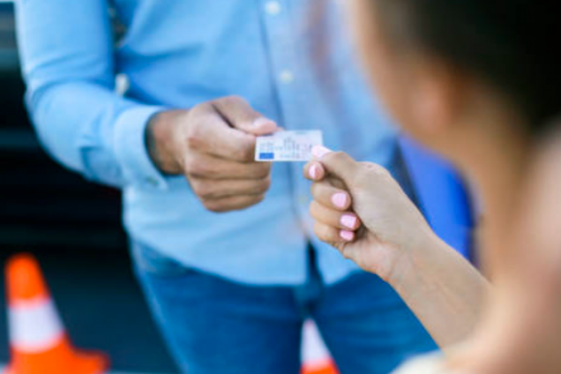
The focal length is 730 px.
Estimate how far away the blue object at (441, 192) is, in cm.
126.2
